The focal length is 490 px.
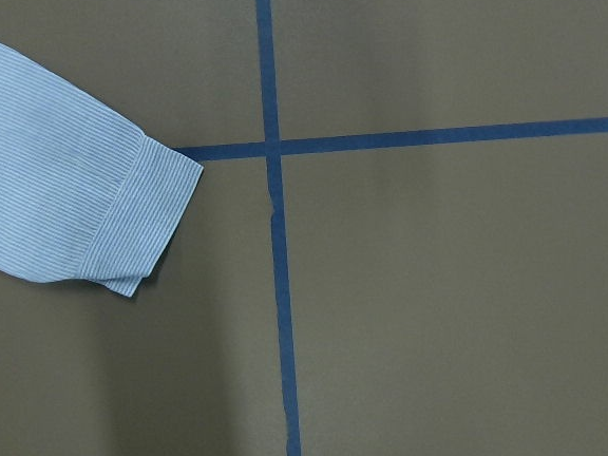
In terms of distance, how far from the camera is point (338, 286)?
333 millimetres

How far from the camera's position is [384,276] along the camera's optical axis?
333 mm

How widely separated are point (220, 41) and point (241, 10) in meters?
0.025

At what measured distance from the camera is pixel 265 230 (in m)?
0.331

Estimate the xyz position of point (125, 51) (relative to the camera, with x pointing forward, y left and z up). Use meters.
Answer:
(0.325, 0.119, 0.118)

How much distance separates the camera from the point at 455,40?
1.086ft

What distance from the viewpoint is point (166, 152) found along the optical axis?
0.324 m

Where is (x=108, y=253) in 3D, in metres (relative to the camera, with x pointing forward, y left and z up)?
(0.317, 0.128, -0.017)

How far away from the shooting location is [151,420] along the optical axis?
13.04 inches

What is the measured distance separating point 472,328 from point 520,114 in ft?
0.492

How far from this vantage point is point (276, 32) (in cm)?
32.7

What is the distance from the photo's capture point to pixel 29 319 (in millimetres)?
327

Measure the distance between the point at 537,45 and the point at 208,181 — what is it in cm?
24.0

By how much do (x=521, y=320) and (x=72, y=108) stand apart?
33.5cm

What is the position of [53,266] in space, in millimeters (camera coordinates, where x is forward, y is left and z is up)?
(315, 162, -25)

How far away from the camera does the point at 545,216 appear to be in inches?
13.18

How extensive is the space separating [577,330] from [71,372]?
349 millimetres

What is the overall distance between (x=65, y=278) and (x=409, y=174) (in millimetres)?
235
